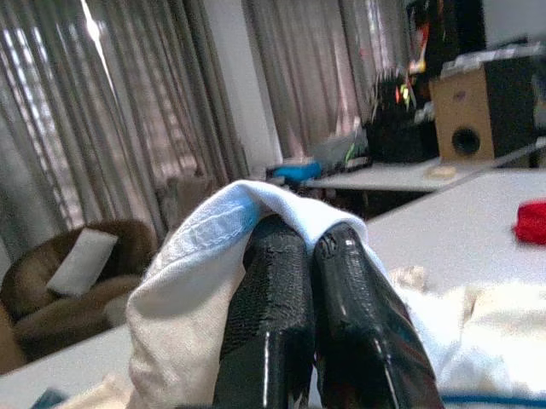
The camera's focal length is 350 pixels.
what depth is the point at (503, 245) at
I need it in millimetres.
~642 mm
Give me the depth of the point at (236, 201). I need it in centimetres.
~9.5 cm
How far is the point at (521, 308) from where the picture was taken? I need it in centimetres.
~40.2 cm
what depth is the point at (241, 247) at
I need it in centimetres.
~9.8 cm
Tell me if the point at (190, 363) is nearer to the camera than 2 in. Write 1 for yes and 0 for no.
0
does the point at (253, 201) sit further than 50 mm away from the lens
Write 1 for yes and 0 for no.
1
